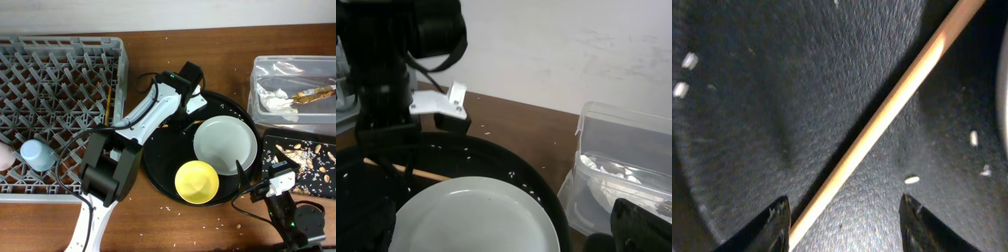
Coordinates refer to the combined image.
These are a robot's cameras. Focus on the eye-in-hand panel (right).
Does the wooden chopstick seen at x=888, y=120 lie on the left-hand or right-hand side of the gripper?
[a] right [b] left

[a] right

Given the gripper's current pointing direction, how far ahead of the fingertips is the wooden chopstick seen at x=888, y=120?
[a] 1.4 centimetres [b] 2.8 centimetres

[a] 1.4 centimetres

